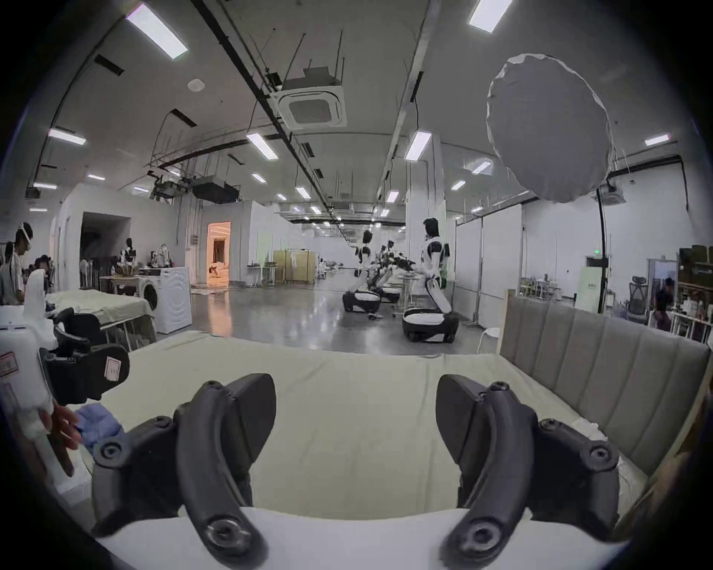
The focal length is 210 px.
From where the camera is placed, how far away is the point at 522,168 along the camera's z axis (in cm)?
88.3

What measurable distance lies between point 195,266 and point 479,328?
28.822 ft

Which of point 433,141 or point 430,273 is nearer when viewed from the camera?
point 430,273

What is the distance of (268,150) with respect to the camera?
3.810m

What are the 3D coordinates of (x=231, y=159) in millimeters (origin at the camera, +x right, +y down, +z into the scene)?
(-5149, -5227, 6701)

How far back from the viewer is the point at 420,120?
4.554 m

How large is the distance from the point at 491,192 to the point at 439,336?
28.828 feet

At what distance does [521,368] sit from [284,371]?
112.2cm

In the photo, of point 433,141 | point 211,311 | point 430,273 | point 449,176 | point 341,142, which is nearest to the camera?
point 430,273

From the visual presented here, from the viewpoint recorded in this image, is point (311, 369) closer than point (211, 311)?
Yes

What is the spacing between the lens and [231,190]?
5.929m

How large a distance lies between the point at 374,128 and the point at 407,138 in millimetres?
1165

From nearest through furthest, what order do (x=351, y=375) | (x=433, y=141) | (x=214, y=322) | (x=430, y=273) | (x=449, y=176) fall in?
(x=351, y=375) < (x=430, y=273) < (x=214, y=322) < (x=433, y=141) < (x=449, y=176)

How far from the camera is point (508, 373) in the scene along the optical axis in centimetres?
77.2

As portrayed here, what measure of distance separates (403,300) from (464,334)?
7.113ft

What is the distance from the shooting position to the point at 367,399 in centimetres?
67.3

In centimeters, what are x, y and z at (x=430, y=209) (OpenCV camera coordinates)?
(219.3, -222.4, 571.1)

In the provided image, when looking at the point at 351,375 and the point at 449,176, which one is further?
the point at 449,176

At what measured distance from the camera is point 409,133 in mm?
5346

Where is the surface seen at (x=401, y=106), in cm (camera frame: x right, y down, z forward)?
(92.1, -364.9, 322.3)

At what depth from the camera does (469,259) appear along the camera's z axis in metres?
3.405

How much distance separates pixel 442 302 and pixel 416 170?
4.927 metres

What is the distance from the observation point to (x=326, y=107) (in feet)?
7.911
